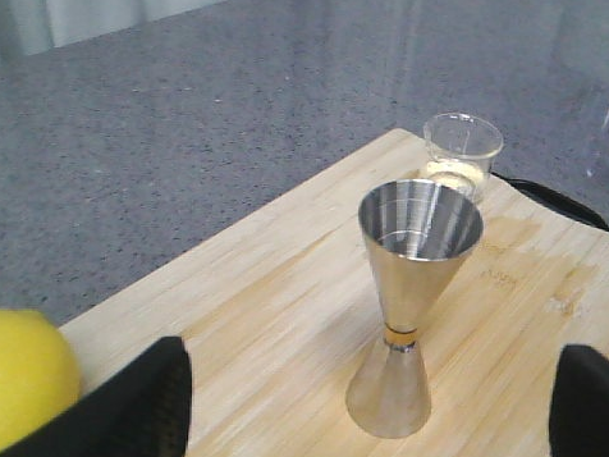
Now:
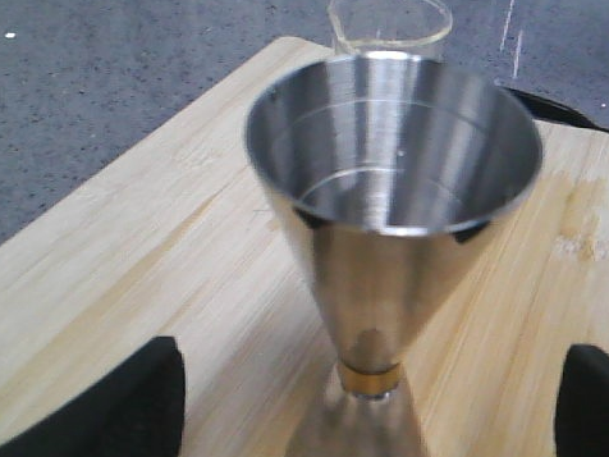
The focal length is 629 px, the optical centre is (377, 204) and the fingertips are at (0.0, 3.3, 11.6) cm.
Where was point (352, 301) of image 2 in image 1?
[394, 292]
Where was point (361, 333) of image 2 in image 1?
[396, 309]
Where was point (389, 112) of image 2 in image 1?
[423, 206]
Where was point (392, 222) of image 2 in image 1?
[417, 256]
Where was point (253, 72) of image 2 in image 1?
[372, 152]
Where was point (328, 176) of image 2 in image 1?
[392, 232]
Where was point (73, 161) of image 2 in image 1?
[249, 194]
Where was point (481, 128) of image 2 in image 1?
[461, 217]
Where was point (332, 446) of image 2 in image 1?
[373, 374]
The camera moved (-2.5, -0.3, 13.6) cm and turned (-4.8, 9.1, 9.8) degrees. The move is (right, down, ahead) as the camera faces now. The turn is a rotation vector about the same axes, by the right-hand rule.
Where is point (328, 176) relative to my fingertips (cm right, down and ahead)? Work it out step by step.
In image 1: (392, 232)
Lens distortion: small
Corrected for the turn = (392, 232) rotated by (4.8, -9.1, -9.8) degrees = (292, 185)
Shift in x = 292 - 328 = -36 px
Pixels from centre = 292 - 377 = -85 px
Depth = (focal length × move right - pixels from centre × move ahead) / shift = (629 × (-2.5) - (-85) × 13.6) / (-36) = (-1572.5 - (-1156)) / (-36) = -416.5 / (-36) = 11.6 cm
Right of the camera = (x - centre x) × depth / focal length = (328 - 377) × 11.6 / 629 = -0.9 cm
Down from the camera = (y - centre y) × depth / focal length = (176 - 204) × 11.6 / 629 = -0.5 cm
From the fingertips = (right, down, depth) - fingertips = (-0.9, -0.5, 11.6) - (0.0, 3.3, 11.6) = (-0.9, -3.8, 0.0) cm
Between the fingers? no
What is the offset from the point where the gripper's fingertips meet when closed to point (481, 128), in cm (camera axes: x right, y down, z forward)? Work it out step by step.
In image 1: (461, 217)
Lens distortion: small
Corrected for the turn = (461, 217) rotated by (4.8, -9.1, -9.8) degrees = (358, 159)
Shift in x = 358 - 481 = -123 px
Pixels from centre = 358 - 377 = -19 px
Depth = (focal length × move right - pixels from centre × move ahead) / shift = (629 × (-2.5) - (-19) × 13.6) / (-123) = (-1572.5 - (-258.4)) / (-123) = -1314.1 / (-123) = 10.7 cm
Right of the camera = (x - centre x) × depth / focal length = (481 - 377) × 10.7 / 629 = 1.8 cm
Down from the camera = (y - centre y) × depth / focal length = (128 - 204) × 10.7 / 629 = -1.3 cm
From the fingertips = (right, down, depth) - fingertips = (1.8, -1.3, 10.7) - (0.0, 3.3, 11.6) = (1.8, -4.6, -0.9) cm
Between the fingers? no
